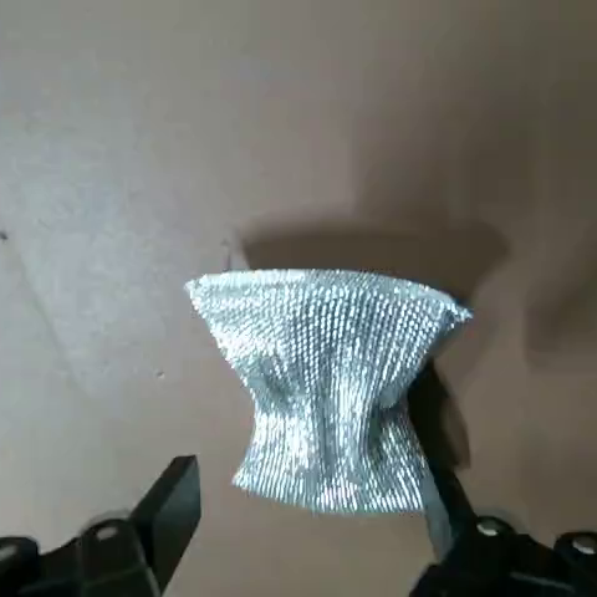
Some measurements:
[request] Fingertips to the small shiny silver sponge cloth near column 327, row 347, what's the distance?
[a] 40 mm
[b] 27 mm
[reply] [a] 40 mm
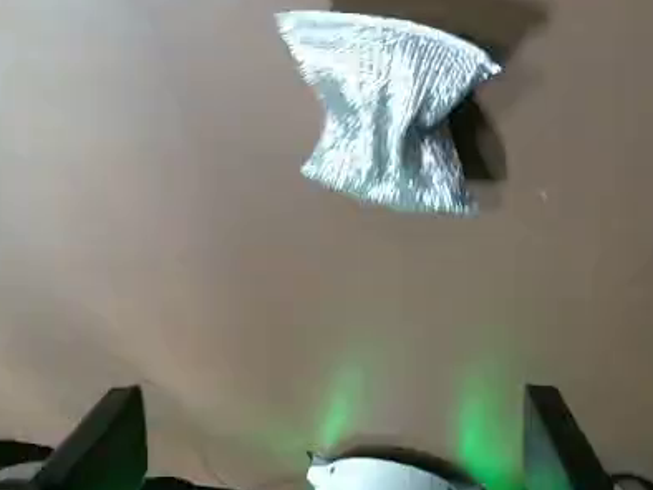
[request] Fingertips to the small shiny silver sponge cloth near column 390, row 78, what's the distance?
[a] 174 mm
[b] 314 mm
[reply] [a] 174 mm
